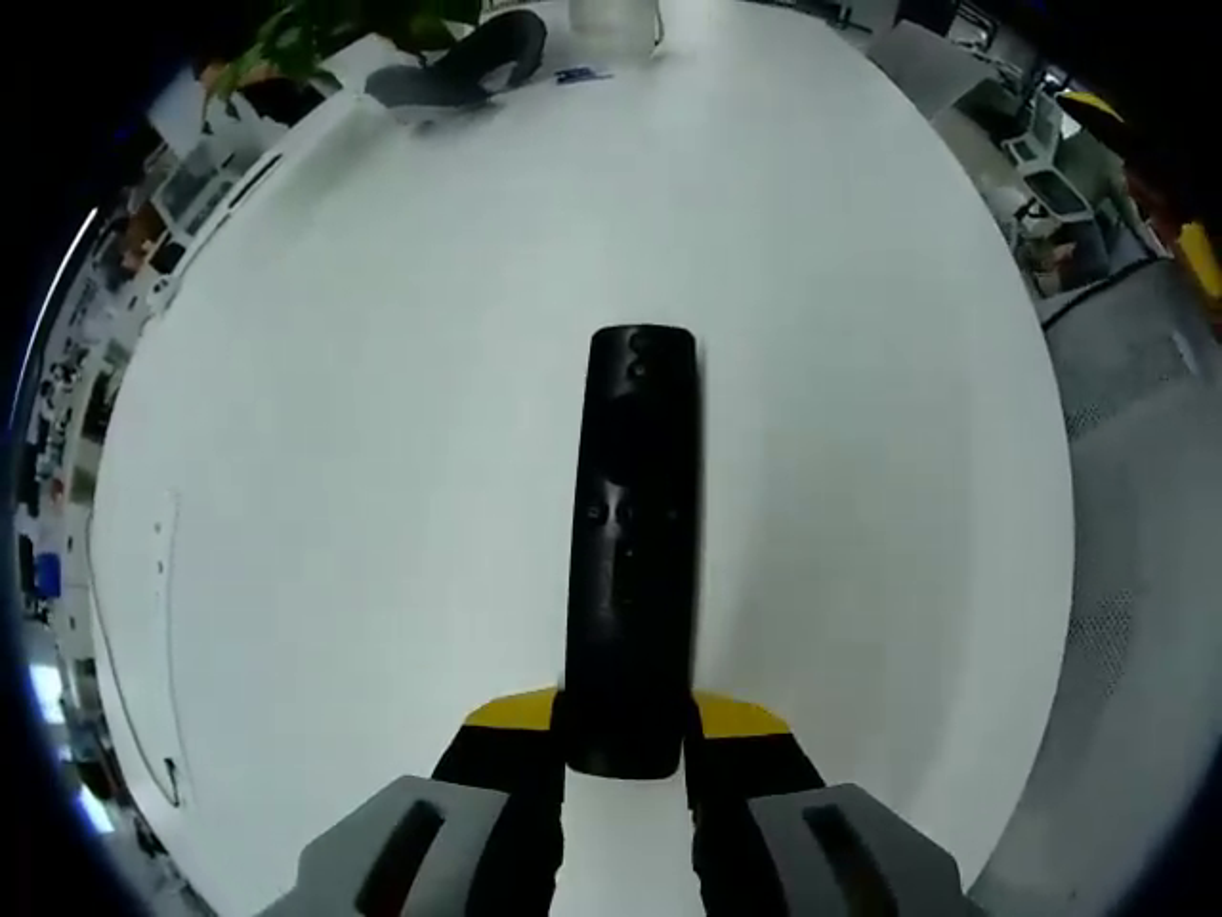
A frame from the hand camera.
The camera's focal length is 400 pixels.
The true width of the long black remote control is 0.037 metres.
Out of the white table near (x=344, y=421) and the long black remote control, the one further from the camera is the white table.
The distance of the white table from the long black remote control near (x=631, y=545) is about 0.149 metres.
